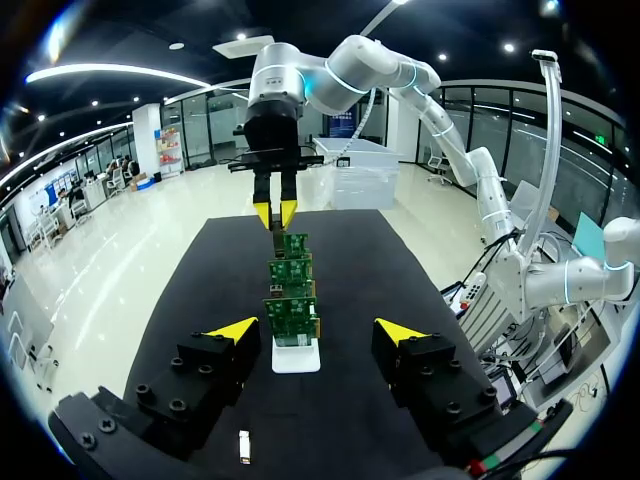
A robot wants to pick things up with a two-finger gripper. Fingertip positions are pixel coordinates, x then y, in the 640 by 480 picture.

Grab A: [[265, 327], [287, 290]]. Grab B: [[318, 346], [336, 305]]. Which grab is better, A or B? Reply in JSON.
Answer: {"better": "A", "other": "misses"}

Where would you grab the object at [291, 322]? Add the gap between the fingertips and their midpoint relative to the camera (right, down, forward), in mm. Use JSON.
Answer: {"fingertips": [[263, 308], [318, 304]], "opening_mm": 74, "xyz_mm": [-41, 83, 265]}

